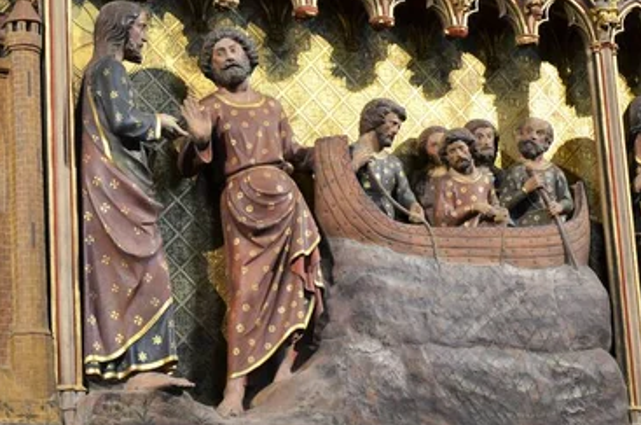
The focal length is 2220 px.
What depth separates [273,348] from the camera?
1285 cm

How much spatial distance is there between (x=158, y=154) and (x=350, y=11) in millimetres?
1803

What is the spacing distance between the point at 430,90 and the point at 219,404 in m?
2.83

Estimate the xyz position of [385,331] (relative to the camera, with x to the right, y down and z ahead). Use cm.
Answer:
(38, 70, 1310)

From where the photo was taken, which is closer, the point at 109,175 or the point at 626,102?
the point at 109,175

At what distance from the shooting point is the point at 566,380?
13.5 m

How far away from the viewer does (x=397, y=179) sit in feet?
45.3

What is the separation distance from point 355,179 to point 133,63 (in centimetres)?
152

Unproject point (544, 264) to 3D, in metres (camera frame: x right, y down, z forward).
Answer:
(1.40, 0.33, 13.86)

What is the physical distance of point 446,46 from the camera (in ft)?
48.3

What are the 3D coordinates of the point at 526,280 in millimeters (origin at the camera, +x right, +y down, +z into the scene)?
(1269, 420, 13660)

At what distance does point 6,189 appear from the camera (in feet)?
41.4

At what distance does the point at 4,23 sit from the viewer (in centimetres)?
1283

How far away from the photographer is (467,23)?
1422cm

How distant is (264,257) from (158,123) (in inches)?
40.0

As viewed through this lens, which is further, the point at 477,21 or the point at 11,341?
the point at 477,21

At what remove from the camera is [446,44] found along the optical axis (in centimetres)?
1472

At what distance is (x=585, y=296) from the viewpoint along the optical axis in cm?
1380

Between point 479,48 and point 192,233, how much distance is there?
260cm

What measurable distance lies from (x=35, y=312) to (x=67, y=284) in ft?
0.81
